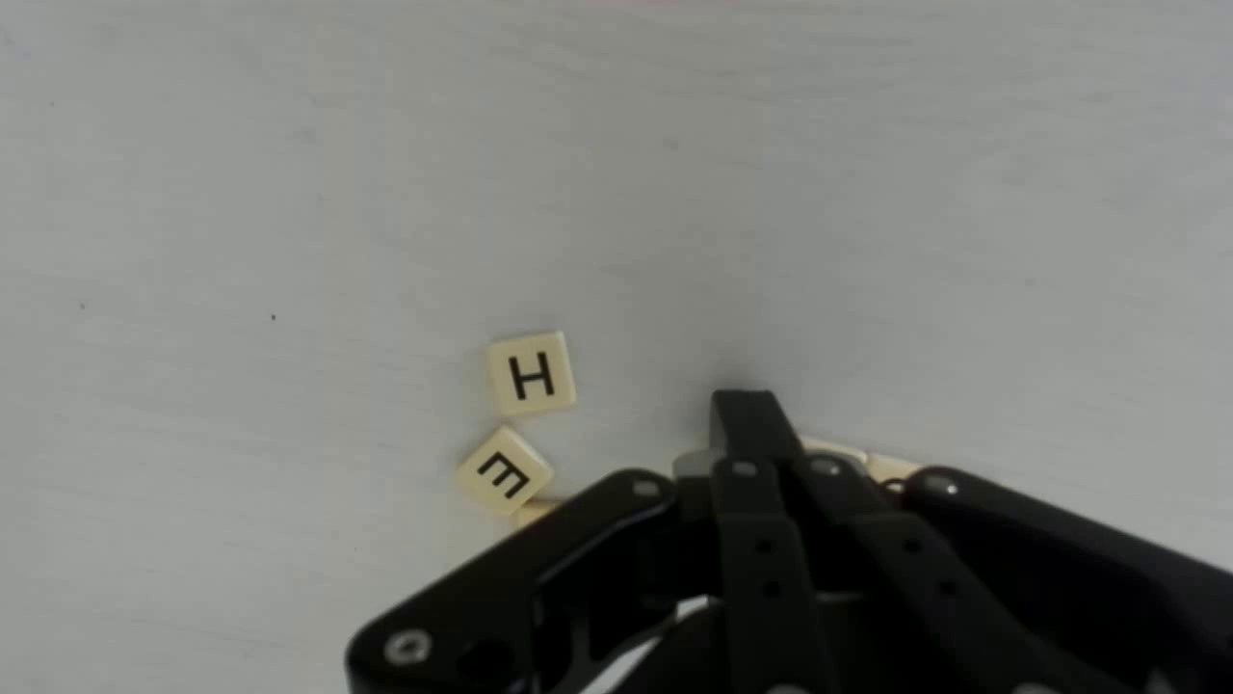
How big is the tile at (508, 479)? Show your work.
Physical span ≈ 1.9 cm
Opposite edges: (477, 448), (529, 500)
Span in the image = √((529 - 477)² + (500 - 448)²) = 74 px
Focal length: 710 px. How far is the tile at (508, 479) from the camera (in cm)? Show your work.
Depth = focal length × physical span / span in the image = 710 × 1.9 / 74 = 18.2 cm
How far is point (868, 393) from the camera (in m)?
0.173
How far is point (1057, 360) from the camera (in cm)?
17.0
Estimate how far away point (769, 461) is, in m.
0.133
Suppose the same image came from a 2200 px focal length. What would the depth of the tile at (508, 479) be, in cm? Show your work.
Depth = focal length × physical span / span in the image = 2200 × 1.9 / 74 = 56.5 cm
